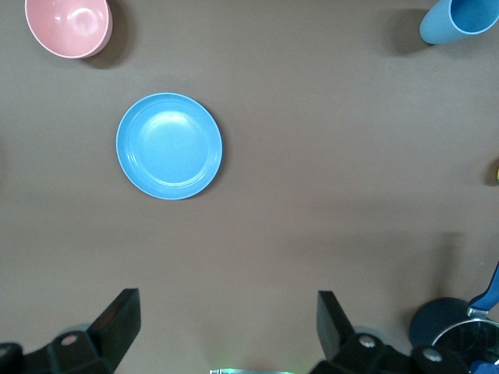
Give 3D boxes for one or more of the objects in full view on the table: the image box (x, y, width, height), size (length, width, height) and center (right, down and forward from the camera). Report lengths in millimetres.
blue plate: [116, 93, 106, 106]; [194, 193, 18]; [-151, -75, 575] mm

